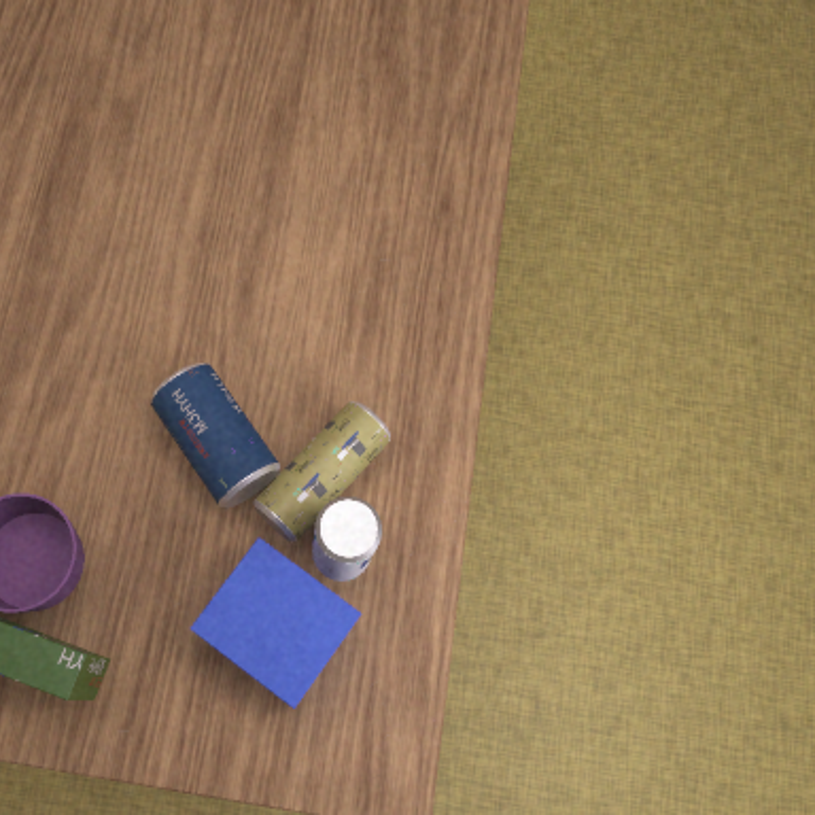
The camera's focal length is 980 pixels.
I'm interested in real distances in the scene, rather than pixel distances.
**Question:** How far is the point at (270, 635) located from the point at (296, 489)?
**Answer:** 13.0 cm

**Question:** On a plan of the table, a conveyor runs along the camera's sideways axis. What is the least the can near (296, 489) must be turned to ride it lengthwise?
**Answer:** 49°

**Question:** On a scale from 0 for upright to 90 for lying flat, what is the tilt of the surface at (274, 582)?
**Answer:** 90°

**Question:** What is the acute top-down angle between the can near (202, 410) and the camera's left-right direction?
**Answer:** 54°

